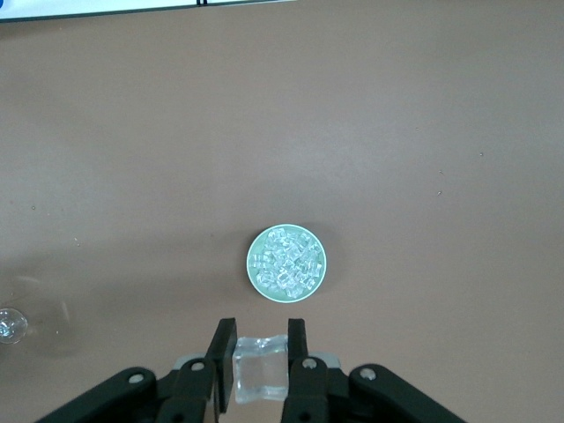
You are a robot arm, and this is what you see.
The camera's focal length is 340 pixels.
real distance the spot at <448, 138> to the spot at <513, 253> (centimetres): 24.6
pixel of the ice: <287, 262>
